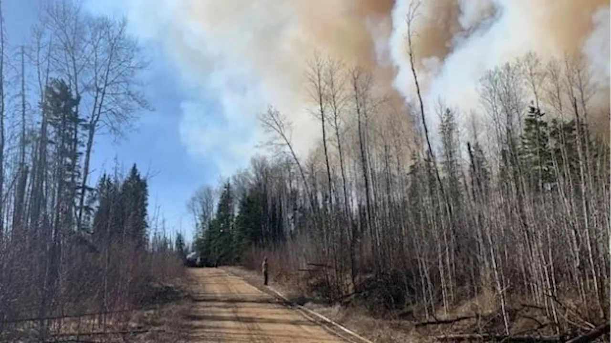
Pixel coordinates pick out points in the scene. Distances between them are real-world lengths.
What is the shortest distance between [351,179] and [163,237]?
48.5 ft

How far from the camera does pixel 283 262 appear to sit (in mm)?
35250

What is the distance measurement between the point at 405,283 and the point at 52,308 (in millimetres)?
11974

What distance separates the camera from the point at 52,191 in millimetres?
14906

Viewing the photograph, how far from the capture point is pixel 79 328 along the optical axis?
11.8 metres

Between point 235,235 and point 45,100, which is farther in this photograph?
point 235,235

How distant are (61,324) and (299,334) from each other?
5.91 meters

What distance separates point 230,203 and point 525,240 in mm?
63747

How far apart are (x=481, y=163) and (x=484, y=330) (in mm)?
14346

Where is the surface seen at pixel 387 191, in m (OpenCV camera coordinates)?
(5.07, 1.25, 32.34)

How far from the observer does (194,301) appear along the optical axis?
22.8 metres

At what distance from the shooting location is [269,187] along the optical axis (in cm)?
6031

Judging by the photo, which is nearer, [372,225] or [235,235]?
[372,225]

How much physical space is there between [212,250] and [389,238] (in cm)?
4890

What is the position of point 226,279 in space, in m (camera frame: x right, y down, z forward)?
(-5.48, 7.58, 36.62)

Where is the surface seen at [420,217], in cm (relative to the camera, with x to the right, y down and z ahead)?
(455, 185, 2083)

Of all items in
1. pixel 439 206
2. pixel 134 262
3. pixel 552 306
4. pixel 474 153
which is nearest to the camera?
pixel 552 306

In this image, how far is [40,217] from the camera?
39.9ft

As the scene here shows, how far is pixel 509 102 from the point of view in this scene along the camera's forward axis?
25.1 meters

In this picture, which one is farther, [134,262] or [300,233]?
[300,233]

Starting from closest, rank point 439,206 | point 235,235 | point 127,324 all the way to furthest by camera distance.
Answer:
1. point 127,324
2. point 439,206
3. point 235,235

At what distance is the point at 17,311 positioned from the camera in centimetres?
942

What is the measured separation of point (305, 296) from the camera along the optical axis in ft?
79.6
